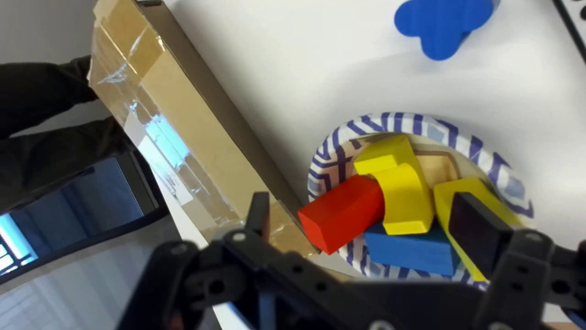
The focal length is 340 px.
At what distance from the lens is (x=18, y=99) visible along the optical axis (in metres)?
0.934

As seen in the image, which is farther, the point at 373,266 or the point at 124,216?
the point at 124,216

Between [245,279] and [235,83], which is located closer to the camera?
[245,279]

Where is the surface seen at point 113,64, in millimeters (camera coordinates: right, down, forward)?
(-153, -85, 283)

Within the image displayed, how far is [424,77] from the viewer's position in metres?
0.216

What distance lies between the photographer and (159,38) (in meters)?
0.245

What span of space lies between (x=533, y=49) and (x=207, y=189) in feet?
0.832

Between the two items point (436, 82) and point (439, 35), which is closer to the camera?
point (439, 35)

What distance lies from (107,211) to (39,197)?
213.3 cm

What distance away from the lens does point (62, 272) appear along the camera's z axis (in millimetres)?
636

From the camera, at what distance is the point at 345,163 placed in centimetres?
25.6

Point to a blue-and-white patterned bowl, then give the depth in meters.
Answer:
(398, 121), 0.196 meters

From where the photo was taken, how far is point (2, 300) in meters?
0.588

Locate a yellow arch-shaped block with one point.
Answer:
(407, 201)

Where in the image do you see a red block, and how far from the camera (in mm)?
(343, 212), 231 mm

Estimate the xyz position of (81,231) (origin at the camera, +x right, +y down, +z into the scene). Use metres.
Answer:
(-2.062, 0.634, 3.237)

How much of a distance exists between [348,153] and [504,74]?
0.108 meters

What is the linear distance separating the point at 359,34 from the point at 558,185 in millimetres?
155

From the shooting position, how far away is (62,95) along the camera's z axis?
1.054 meters

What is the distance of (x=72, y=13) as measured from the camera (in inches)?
54.55

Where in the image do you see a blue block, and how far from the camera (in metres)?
[412, 252], 0.226 metres

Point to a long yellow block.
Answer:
(448, 197)
